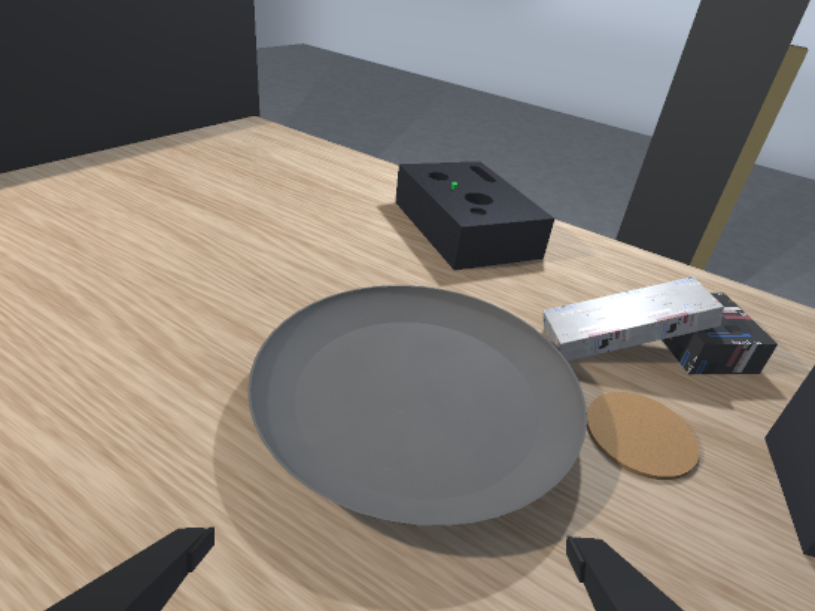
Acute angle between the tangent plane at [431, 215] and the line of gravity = 0 deg
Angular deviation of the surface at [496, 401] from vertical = 90 deg
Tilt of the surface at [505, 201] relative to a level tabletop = 0 deg
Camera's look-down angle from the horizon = 35 deg
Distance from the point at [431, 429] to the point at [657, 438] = 17.6 cm
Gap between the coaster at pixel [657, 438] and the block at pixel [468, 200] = 21.5 cm
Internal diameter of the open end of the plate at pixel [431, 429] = 24.4 cm
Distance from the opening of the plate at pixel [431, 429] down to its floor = 2.0 cm
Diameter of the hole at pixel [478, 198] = 3.5 cm
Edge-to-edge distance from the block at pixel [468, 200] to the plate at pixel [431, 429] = 8.4 cm
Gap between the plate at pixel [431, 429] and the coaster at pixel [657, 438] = 2.2 cm
